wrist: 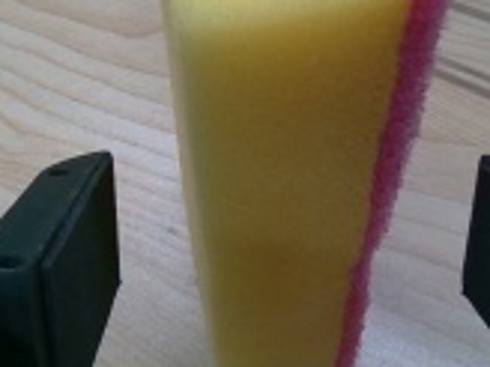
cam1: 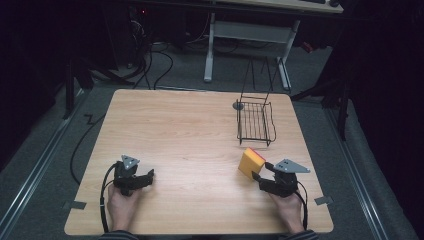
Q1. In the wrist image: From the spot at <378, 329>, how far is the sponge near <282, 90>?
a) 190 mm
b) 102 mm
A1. b) 102 mm

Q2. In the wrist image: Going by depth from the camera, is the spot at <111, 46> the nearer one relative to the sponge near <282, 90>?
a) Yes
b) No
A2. b) No

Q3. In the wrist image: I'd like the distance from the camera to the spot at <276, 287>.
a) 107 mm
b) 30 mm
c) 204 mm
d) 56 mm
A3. a) 107 mm

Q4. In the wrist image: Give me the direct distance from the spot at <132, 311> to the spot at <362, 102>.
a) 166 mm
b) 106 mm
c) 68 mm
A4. b) 106 mm

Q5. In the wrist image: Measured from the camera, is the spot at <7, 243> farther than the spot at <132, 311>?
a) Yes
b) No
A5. b) No

